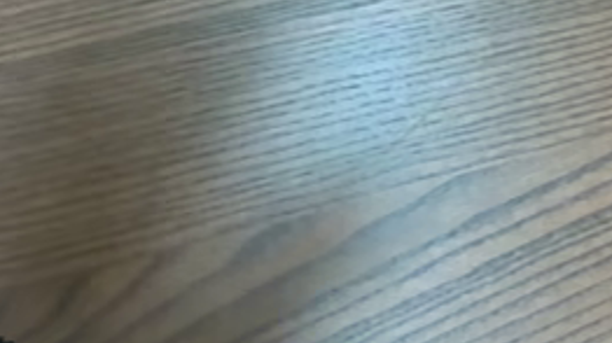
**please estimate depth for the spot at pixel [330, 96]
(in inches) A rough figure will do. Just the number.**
13

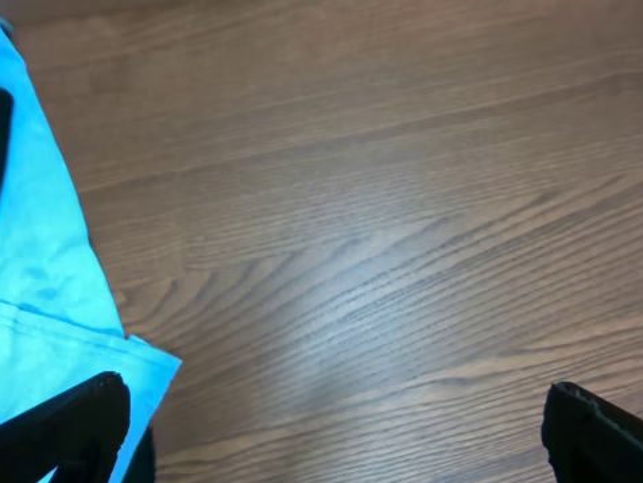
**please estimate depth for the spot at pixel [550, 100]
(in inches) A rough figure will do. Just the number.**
16

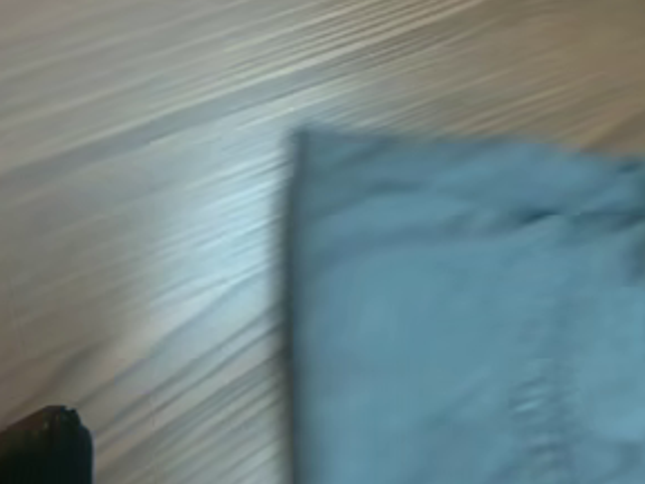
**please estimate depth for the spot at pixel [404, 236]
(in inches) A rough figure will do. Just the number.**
16

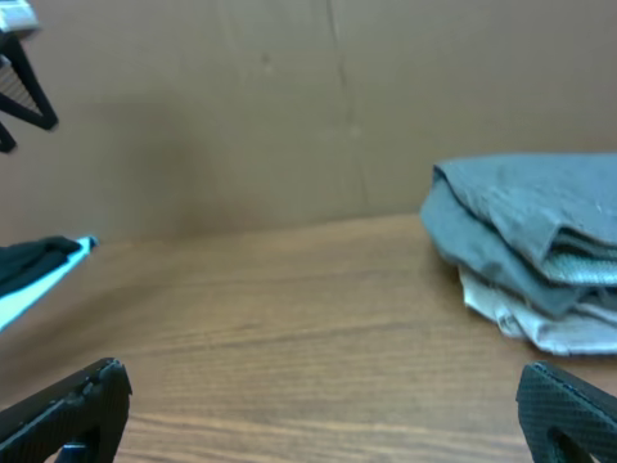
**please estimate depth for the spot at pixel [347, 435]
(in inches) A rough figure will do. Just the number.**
12

